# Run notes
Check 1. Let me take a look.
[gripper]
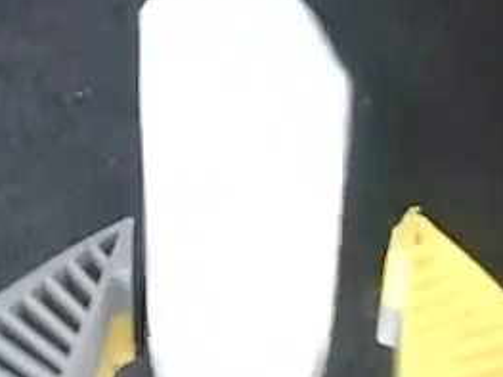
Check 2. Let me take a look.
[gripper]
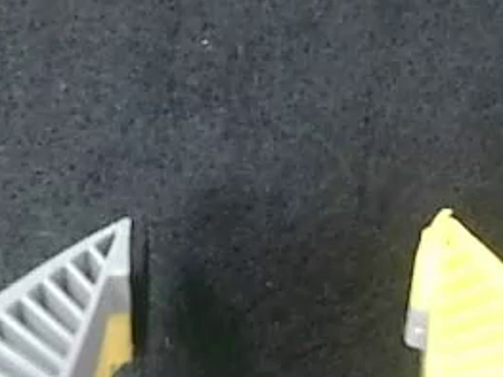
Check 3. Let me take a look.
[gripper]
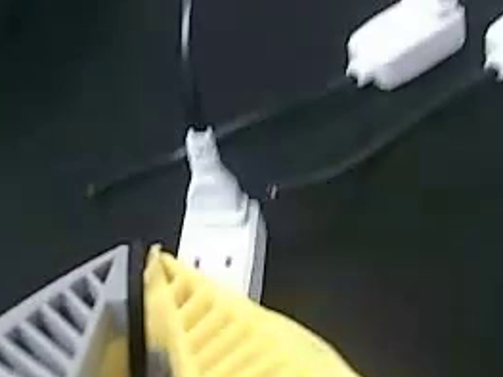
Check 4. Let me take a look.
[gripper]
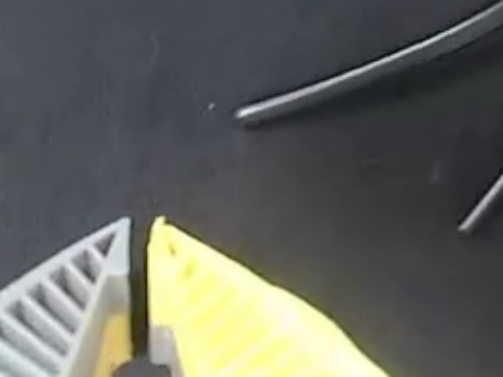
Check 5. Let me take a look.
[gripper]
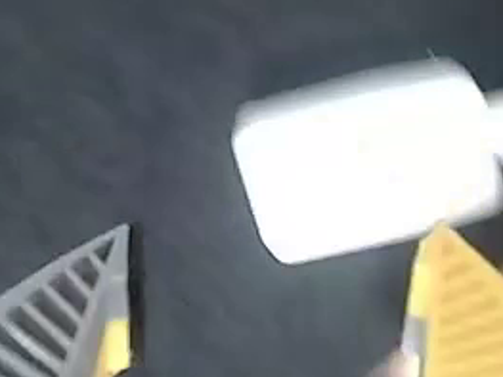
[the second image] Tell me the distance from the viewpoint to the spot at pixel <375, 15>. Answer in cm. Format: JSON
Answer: {"result_cm": 13}
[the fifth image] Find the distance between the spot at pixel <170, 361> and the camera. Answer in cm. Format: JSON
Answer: {"result_cm": 22}
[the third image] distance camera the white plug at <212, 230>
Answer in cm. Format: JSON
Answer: {"result_cm": 32}
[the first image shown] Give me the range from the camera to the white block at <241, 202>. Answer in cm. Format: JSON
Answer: {"result_cm": 11}
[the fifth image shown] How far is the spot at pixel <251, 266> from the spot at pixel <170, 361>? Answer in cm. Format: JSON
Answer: {"result_cm": 3}
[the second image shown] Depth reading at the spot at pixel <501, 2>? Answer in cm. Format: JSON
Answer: {"result_cm": 13}
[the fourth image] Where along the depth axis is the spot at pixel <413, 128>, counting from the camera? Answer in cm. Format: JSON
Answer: {"result_cm": 17}
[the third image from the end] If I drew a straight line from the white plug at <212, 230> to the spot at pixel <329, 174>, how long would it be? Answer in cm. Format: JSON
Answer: {"result_cm": 6}
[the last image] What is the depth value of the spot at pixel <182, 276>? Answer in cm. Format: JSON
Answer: {"result_cm": 21}
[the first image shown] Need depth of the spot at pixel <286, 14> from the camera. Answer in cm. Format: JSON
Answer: {"result_cm": 10}
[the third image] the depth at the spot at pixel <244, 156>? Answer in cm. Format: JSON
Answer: {"result_cm": 38}
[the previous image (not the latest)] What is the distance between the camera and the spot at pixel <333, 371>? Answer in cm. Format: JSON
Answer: {"result_cm": 10}
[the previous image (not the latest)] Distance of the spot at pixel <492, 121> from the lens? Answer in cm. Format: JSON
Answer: {"result_cm": 17}
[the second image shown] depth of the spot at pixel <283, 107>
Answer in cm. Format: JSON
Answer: {"result_cm": 13}
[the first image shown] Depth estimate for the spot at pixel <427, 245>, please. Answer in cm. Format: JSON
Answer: {"result_cm": 12}
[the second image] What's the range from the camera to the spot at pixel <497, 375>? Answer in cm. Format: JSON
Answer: {"result_cm": 10}
